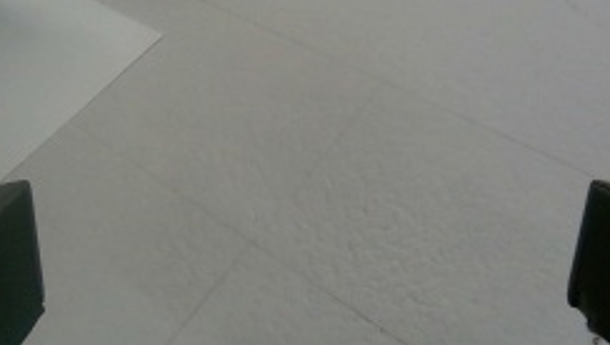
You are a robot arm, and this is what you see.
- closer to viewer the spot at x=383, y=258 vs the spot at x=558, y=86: spot at x=383, y=258
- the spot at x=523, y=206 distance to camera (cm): 20.0
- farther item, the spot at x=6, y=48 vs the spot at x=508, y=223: spot at x=6, y=48
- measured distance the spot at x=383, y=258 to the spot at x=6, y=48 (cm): 20.8
